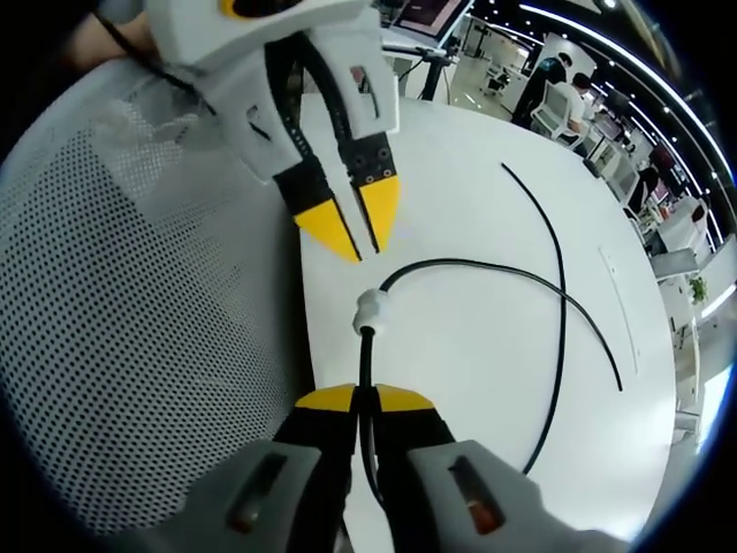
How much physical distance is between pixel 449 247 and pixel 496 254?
6.9 centimetres

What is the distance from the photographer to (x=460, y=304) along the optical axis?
9.18 inches

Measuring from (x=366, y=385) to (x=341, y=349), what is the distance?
0.294ft

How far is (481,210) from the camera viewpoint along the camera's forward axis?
0.307m

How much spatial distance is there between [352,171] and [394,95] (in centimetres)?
3.9

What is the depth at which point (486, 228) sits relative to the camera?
0.953 feet

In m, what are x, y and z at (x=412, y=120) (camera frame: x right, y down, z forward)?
(0.085, -0.315, 0.401)

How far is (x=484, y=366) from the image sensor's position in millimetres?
207

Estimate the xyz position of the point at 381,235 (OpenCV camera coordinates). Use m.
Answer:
(0.006, -0.023, 0.125)

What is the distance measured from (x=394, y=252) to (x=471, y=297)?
0.309 feet

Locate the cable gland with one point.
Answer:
(369, 311)

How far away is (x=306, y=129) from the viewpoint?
333 millimetres

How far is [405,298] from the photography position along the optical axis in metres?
0.227

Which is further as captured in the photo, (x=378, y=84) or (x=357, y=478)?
(x=357, y=478)

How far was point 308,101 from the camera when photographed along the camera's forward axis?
0.388 meters

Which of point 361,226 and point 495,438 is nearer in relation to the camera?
point 495,438

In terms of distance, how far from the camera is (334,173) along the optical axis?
29.0 centimetres

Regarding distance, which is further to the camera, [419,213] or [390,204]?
[419,213]
